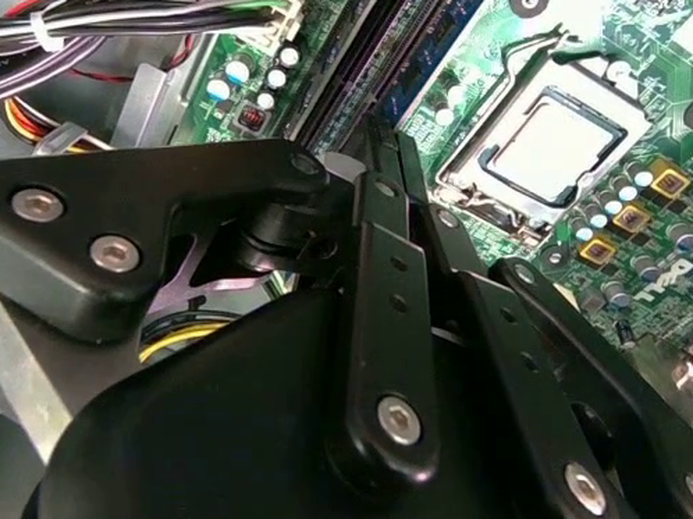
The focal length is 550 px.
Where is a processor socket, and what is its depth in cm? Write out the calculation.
Position in the image: (558, 128)
Edges: (478, 217), (603, 77)
Size in the image = sqrt((603 - 478)**2 + (217 - 77)**2) = 188 px
Real size ~ 6.7 cm
Depth = focal length * real size / size in the image = 550 * 6.7 / 188 = 19.6 cm
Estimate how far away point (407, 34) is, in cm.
17.7
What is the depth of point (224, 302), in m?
0.231
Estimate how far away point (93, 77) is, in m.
0.208
